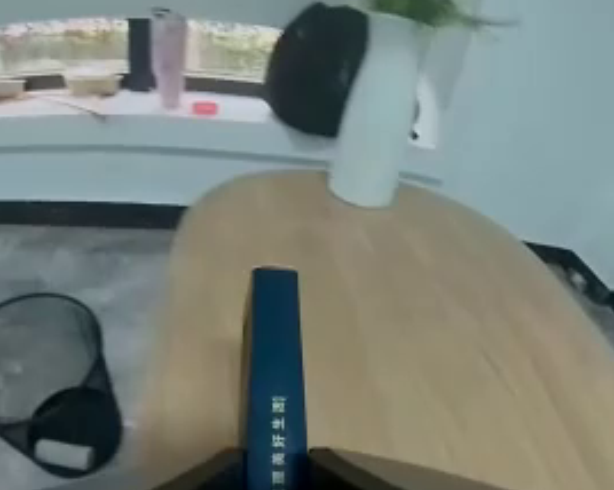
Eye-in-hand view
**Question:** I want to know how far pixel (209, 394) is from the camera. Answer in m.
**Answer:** Depth: 0.215 m.

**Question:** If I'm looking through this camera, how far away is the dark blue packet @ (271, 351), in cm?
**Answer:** It's 11.8 cm away.

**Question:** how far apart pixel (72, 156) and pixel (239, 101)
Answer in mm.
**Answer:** Straight line: 547 mm.

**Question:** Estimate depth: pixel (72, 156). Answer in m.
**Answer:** The camera is 0.880 m from pixel (72, 156).

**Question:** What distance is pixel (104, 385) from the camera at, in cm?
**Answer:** I'd say 46.0 cm.

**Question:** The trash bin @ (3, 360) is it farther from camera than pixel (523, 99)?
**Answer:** No.

